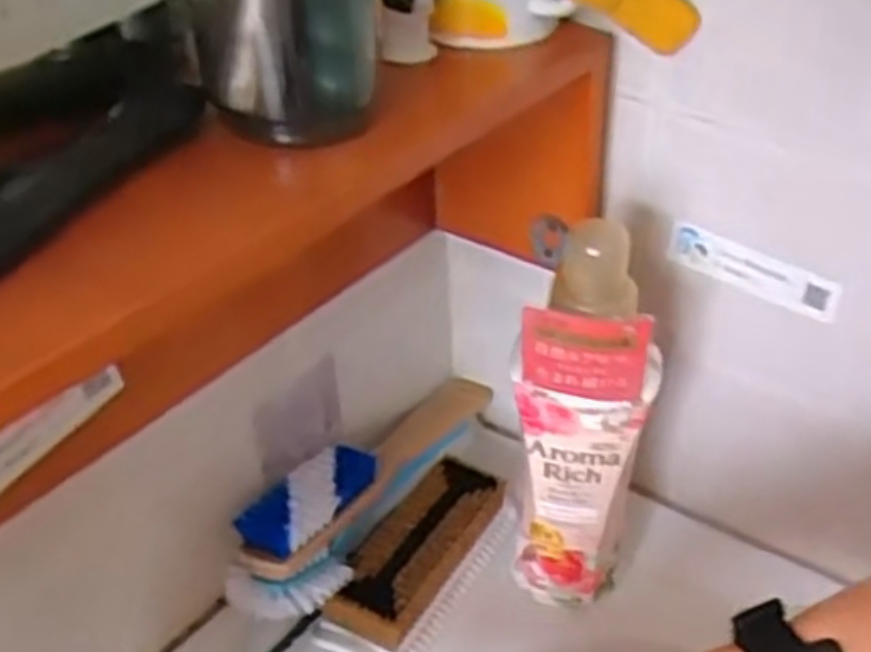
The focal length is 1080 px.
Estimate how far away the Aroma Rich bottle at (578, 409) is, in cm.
61.6
